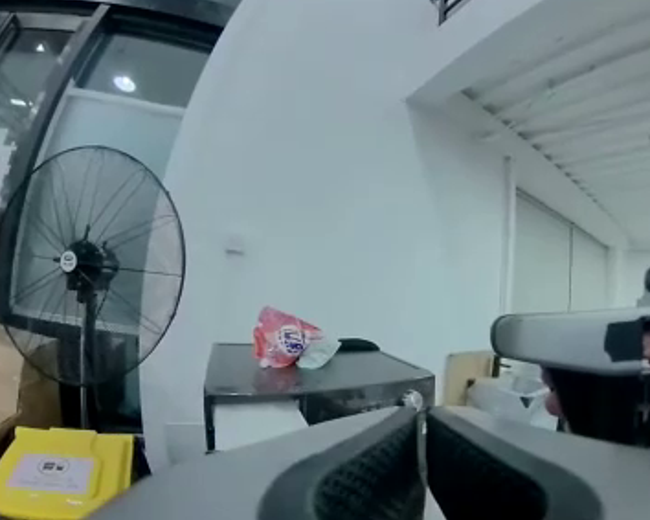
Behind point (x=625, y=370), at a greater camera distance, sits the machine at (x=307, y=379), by 0.63 metres.
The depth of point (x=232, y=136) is 1.34 metres.
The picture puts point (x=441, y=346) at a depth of 1.65 metres.
